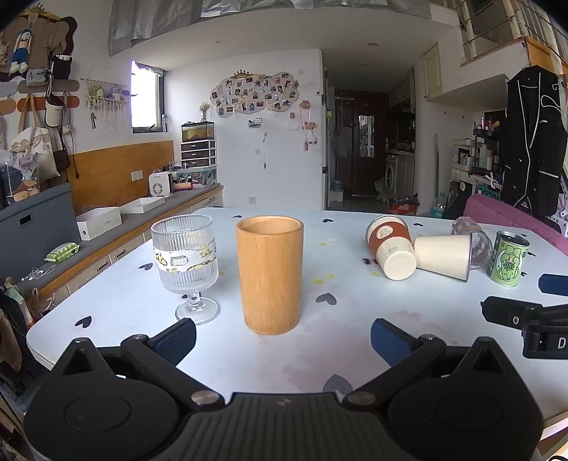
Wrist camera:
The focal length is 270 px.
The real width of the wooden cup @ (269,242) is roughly 6 centimetres.
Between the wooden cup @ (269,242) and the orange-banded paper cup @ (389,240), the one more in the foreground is the wooden cup.
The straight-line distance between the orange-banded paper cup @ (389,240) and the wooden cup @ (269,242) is 23 centimetres.
